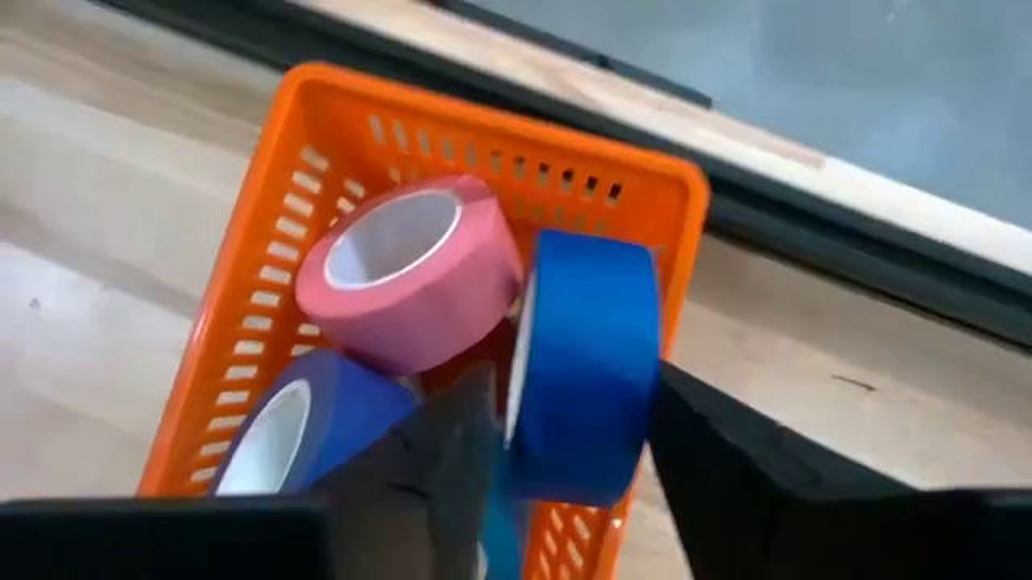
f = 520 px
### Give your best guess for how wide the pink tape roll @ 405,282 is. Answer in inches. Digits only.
2.1

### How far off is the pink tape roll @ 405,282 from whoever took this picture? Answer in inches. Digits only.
5.0

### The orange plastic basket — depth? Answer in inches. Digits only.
5.7

